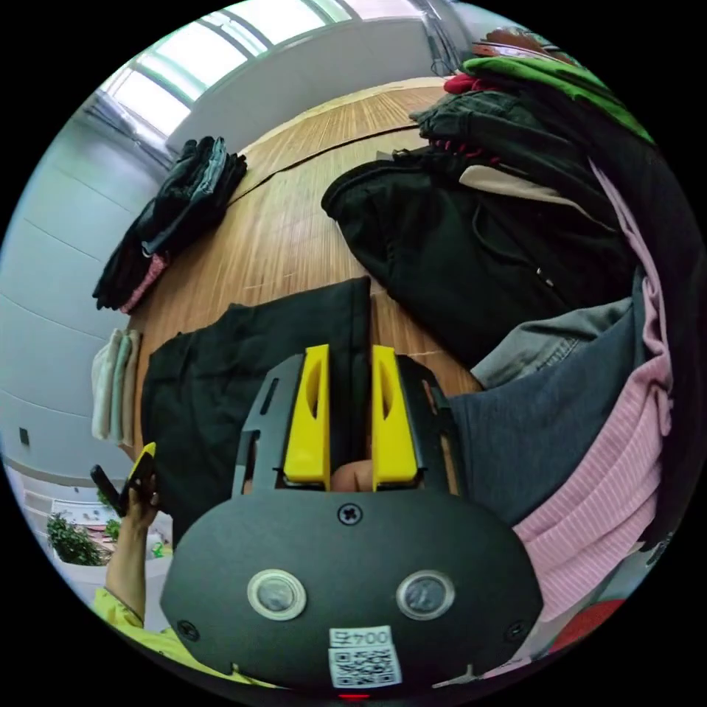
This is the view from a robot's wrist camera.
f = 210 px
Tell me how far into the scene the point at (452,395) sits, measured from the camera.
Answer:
165 millimetres or so.
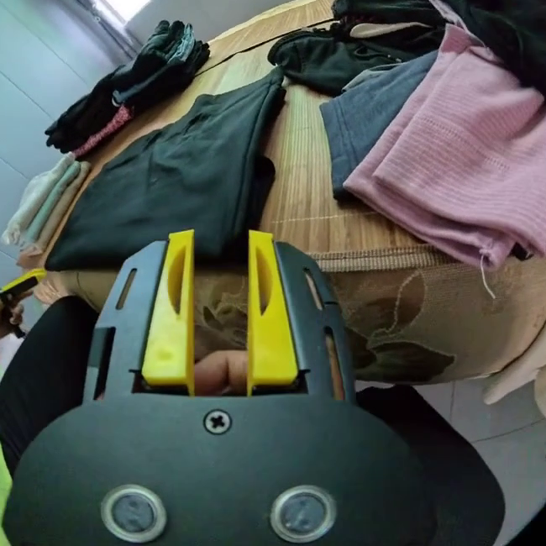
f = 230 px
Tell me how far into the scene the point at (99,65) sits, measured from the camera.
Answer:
1374 millimetres or so.
